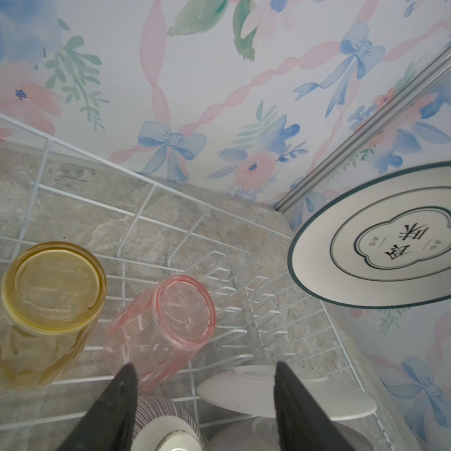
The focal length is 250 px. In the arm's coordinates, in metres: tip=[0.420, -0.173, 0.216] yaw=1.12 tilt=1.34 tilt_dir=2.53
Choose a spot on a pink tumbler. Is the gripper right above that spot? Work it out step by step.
Pink tumbler: at (164, 326)
Where the gripper would land: below the picture
Offset right in the picture ≈ 0.026 m
Offset up in the picture ≈ 0.066 m
Picture right, in the arm's axes = (cos(yaw), sin(yaw)) = (cos(1.12), sin(1.12)) = (0.436, 0.900)
Picture up, in the arm's axes = (-sin(yaw), cos(yaw)) = (-0.900, 0.436)
Move = offset right × picture right + offset up × picture up = 0.026 × (0.436, 0.900) + 0.066 × (-0.900, 0.436) = (-0.048, 0.052) m
Target = tip + move = (0.420, -0.173) + (-0.048, 0.052) = (0.372, -0.121) m
Length of the move = √((-0.048)² + 0.052²) = 0.071 m
Lined up (within 0.02 m)? 0.071 ≥ 0.02, so no
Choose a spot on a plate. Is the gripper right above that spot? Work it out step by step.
Plate: at (385, 249)
Where the gripper would land: below the picture
Offset right in the picture ≈ 0.175 m
Offset up in the picture ≈ 0.123 m
Picture right, in the arm's axes = (cos(yaw), sin(yaw)) = (cos(1.12), sin(1.12)) = (0.436, 0.900)
Picture up, in the arm's axes = (-sin(yaw), cos(yaw)) = (-0.900, 0.436)
Move = offset right × picture right + offset up × picture up = 0.175 × (0.436, 0.900) + 0.123 × (-0.900, 0.436) = (-0.034, 0.211) m
Target = tip + move = (0.420, -0.173) + (-0.034, 0.211) = (0.386, 0.038) m
Length of the move = √((-0.034)² + 0.211²) = 0.214 m
Lined up (within 0.02 m)? 0.214 ≥ 0.02, so no
